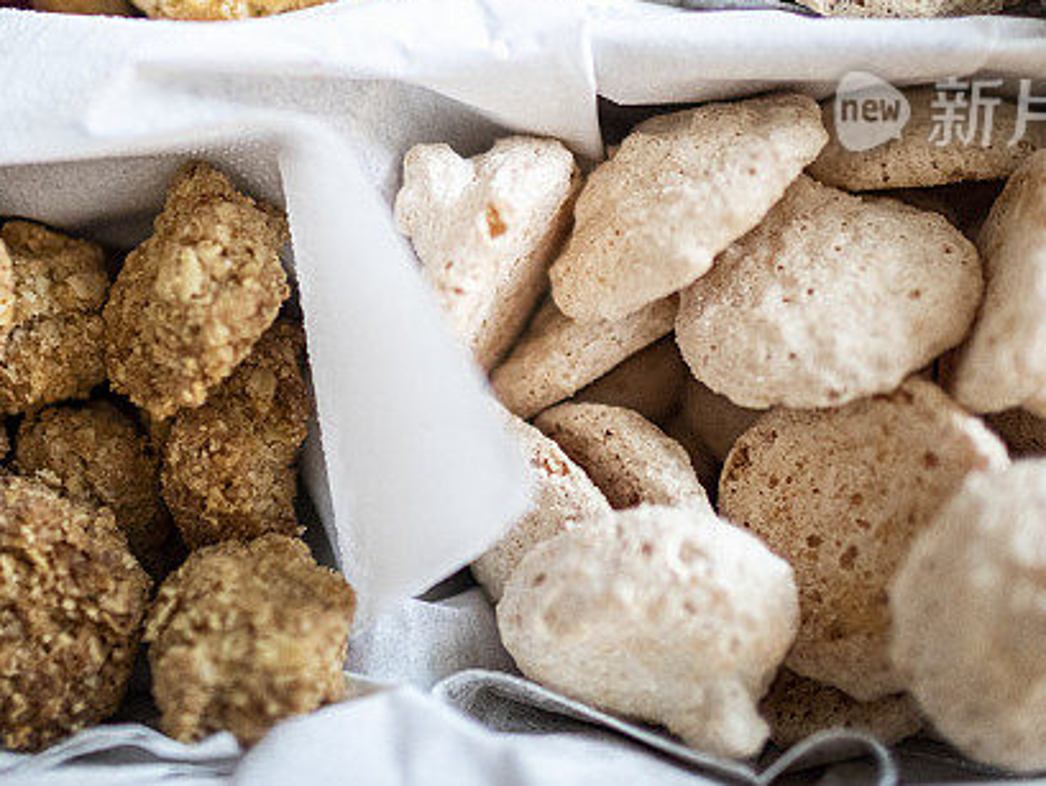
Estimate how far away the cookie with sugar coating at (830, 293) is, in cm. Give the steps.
Endpoints: (681, 295), (981, 295)
Actual size ≈ 4.6 cm
Apparent size = 981 - 681 = 300 px
Focal length ≈ 2800 px
Depth = focal length × actual size / apparent size = 2800 × 4.6 / 300 = 42.9 cm
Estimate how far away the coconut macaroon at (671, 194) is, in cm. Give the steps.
Endpoints: (565, 316), (808, 95)
Actual size ≈ 5.1 cm
Apparent size = √((808 - 565)² + (316 - 95)²) = 328 px
Depth = focal length × actual size / apparent size = 2800 × 5.1 / 328 = 43.5 cm
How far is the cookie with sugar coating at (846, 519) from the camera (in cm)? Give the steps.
Endpoints: (925, 380), (787, 668)
Actual size ≈ 4.9 cm
Apparent size = √((925 - 787)² + (668 - 380)²) = 319 px
Depth = focal length × actual size / apparent size = 2800 × 4.9 / 319 = 43.0 cm
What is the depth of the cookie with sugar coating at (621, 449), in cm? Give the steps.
Endpoints: (536, 418), (709, 503)
Actual size ≈ 3.1 cm
Apparent size = √((709 - 536)² + (503 - 418)²) = 193 px
Depth = focal length × actual size / apparent size = 2800 × 3.1 / 193 = 45.0 cm
